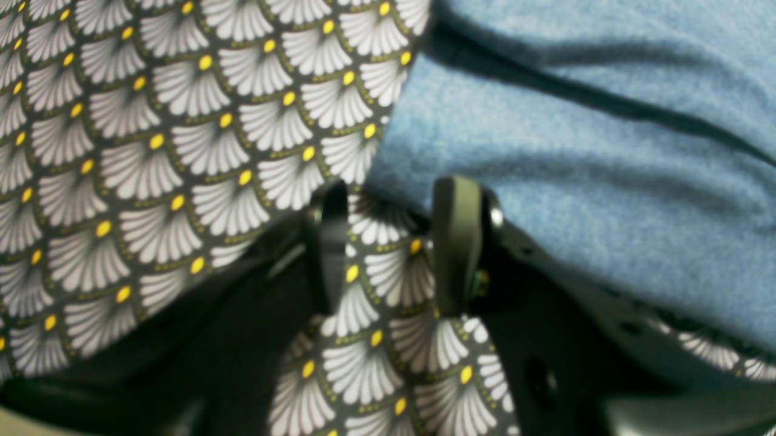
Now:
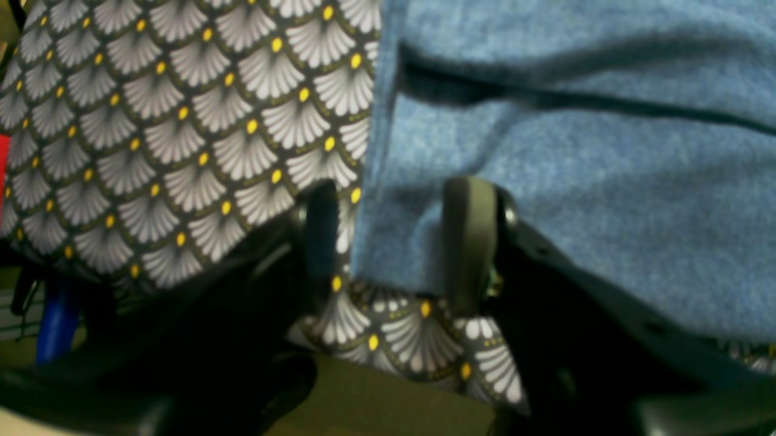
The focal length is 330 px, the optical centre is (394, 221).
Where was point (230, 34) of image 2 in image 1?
[48, 201]
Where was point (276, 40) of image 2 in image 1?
[105, 221]
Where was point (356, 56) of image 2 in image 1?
[197, 259]
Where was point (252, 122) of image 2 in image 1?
[50, 317]
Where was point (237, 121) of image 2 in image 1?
[32, 312]
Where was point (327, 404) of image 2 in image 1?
out of view
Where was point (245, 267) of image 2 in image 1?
on the gripper
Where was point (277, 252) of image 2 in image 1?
on the gripper
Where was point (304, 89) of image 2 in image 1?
[126, 288]
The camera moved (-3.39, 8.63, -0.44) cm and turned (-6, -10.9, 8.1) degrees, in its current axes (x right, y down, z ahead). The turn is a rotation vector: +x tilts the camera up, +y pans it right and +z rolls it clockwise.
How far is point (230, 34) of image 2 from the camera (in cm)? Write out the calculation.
Match in image 1: (48, 201)
Lens distortion: small
Without the rotation = (48, 201) rotated by (6, 10.9, -8.1) degrees = (156, 210)
Parallax in y = 210 − 34 = 176 px
Pixels from centre = 210 − 221 = -11 px
Depth = (focal length × move down − pixels from centre × move ahead) ÷ parallax = (330 × 8.63 − (-11) × (-0.44)) ÷ 176 = (2847.9 − 4.84) ÷ 176 = 2843.06 ÷ 176 = 16.2 cm
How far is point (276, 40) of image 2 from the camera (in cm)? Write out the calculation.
Match in image 1: (105, 221)
Lens distortion: small
Without the rotation = (105, 221) rotated by (6, 10.9, -8.1) degrees = (201, 220)
Parallax in y = 220 − 40 = 180 px
Pixels from centre = 220 − 221 = -1 px
Depth = (focal length × move down − pixels from centre × move ahead) ÷ parallax = (330 × 8.63 − (-1) × (-0.44)) ÷ 180 = (2847.9 − 0.44) ÷ 180 = 2847.46 ÷ 180 = 15.8 cm
